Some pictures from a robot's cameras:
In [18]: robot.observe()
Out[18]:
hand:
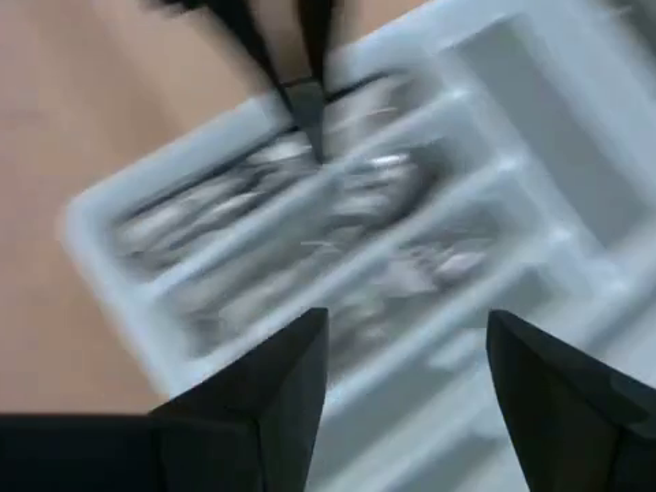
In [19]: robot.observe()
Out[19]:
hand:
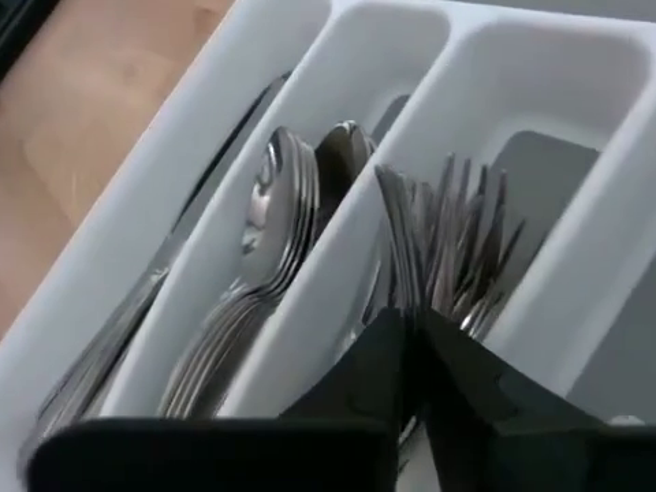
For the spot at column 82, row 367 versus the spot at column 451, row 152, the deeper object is the spot at column 82, row 367.
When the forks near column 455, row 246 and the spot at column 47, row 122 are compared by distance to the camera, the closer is the forks near column 455, row 246.
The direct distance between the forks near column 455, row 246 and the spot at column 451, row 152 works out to 3.5 centimeters.
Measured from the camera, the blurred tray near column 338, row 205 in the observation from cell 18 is 29.4 centimeters away.
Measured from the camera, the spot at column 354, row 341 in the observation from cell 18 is 29.0 centimeters away.
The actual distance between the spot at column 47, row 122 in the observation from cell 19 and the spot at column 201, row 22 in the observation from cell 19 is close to 17.9 centimeters.
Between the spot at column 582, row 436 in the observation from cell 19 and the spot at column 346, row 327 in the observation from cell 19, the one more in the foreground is the spot at column 582, row 436 in the observation from cell 19.
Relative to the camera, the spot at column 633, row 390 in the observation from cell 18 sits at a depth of 6.3 centimeters.
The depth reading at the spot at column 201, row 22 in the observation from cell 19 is 30.4 centimeters.
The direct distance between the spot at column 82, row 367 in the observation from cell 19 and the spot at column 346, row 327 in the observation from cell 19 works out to 14.0 centimeters.
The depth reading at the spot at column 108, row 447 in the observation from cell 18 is 3.6 centimeters.
